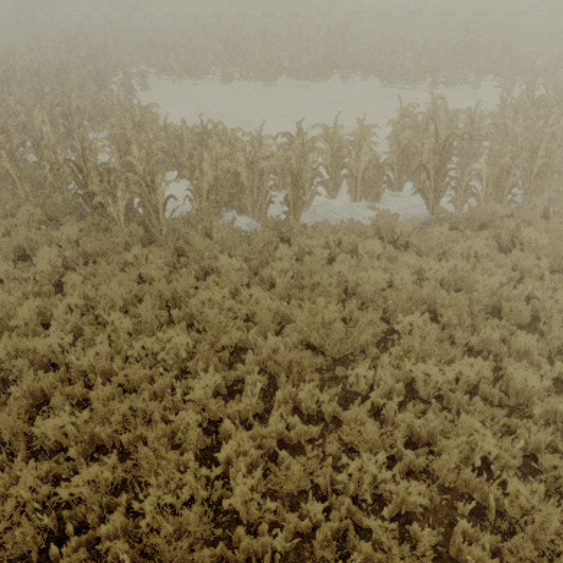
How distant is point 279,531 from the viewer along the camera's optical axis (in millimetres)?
4577

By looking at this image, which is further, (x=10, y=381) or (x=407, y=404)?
(x=10, y=381)

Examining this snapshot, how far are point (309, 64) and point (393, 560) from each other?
20.3m

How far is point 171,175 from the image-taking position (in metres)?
13.3

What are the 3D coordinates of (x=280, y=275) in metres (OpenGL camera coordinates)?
(-0.02, 0.11, -8.34)

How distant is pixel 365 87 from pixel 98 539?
2061cm

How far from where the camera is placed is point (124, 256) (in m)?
8.80

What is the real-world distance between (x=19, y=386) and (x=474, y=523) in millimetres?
5786

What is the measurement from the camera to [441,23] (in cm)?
3108

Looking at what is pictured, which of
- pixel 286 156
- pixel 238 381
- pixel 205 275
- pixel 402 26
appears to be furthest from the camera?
pixel 402 26

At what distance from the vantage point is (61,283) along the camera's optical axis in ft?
28.6

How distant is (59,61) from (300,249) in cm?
1678

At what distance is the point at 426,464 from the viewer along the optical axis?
214 inches

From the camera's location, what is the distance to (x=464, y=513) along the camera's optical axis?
4.91 metres

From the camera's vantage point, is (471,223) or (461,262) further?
(471,223)

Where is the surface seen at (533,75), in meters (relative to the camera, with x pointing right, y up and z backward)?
(9.39, 7.66, -17.57)

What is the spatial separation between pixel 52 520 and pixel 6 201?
352 inches

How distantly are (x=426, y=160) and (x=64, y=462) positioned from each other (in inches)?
356

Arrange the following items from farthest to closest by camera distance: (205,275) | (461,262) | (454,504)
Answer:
(205,275) > (461,262) > (454,504)

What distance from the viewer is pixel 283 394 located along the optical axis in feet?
19.7

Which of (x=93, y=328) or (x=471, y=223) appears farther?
(x=471, y=223)

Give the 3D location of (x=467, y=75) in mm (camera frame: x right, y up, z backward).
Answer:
(7485, 8303, -18978)

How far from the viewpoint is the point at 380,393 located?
6.05m
